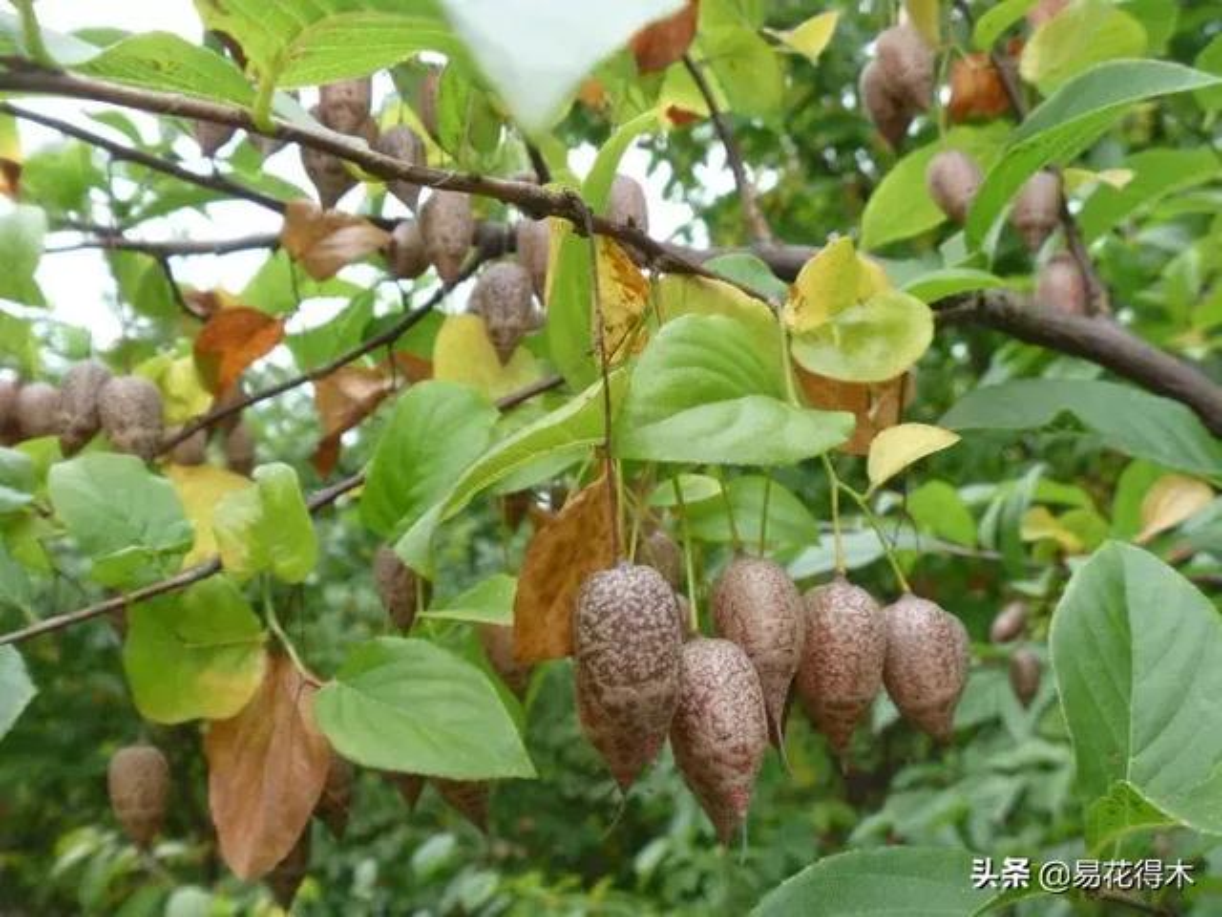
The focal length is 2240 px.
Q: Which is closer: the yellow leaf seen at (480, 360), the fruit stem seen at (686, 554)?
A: The fruit stem
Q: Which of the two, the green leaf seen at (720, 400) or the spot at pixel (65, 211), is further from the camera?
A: The spot at pixel (65, 211)
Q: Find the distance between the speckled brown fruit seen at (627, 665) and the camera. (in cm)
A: Approx. 23.5 cm
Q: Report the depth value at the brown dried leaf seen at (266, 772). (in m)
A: Approx. 0.295 m
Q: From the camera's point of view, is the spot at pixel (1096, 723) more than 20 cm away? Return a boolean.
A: True
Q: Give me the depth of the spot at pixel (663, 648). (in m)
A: Approx. 0.237 m
